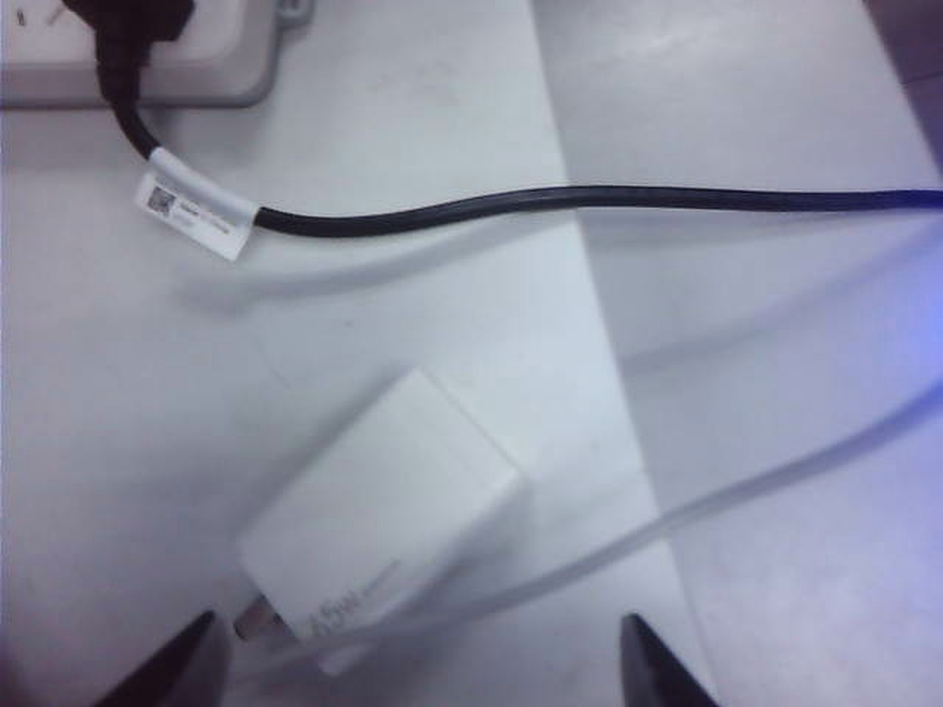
Relative to the claw's center line in the wrist camera, how far up or down is the white power strip?
A. 5.6 centimeters down B. 5.6 centimeters up

B

Which side would I find the white power strip on relative to my fingers, left or right?
A. left B. right

A

fingertips to the white power strip, forward component along the gripper's axis only?
A. 67.9 centimeters B. 33.7 centimeters C. 16.7 centimeters D. 8.3 centimeters

C

